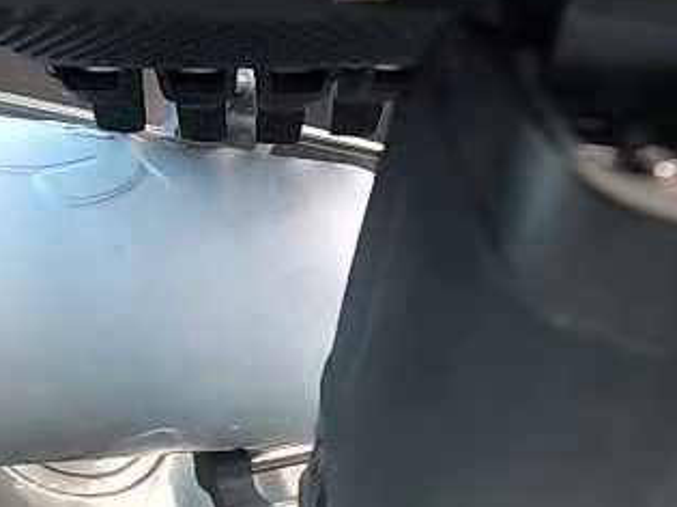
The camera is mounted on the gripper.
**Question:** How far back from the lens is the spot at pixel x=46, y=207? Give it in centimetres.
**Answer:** 10.2

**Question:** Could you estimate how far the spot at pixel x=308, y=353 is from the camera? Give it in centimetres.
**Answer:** 12.7

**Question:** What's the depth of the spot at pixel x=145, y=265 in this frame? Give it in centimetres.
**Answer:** 11.0

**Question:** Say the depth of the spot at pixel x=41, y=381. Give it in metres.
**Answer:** 0.101

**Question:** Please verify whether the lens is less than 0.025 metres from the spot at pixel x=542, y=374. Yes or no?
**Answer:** no

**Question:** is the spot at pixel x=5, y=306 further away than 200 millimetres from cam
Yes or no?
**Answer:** no

